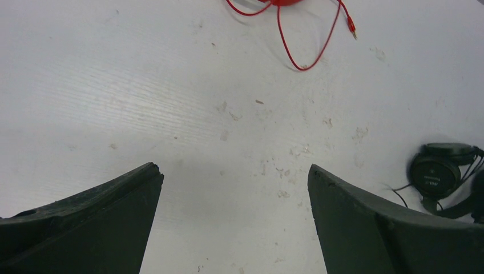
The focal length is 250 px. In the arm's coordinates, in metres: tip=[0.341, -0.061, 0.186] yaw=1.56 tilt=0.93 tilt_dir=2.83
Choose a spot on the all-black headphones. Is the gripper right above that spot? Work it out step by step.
All-black headphones: pixel (436, 179)
Spot straight below the gripper: (185, 151)
Error right in the picture ≈ 0.423 m
Error up in the picture ≈ -0.051 m
Picture right, in the arm's axes = (cos(yaw), sin(yaw)) = (cos(1.56), sin(1.56)) = (0.011, 1.000)
Picture up, in the arm's axes = (-sin(yaw), cos(yaw)) = (-1.000, 0.011)
Move = error right · picture right + error up · picture up = 0.423 · (0.011, 1.000) + (-0.051) · (-1.000, 0.011) = (0.056, 0.422) m
Target = tip + move = (0.341, -0.061) + (0.056, 0.422) = (0.397, 0.361) m
Length of the move = √(0.056² + 0.422²) = 0.426 m
Lined up (within 0.02 m)? 0.426 ≥ 0.02, so no
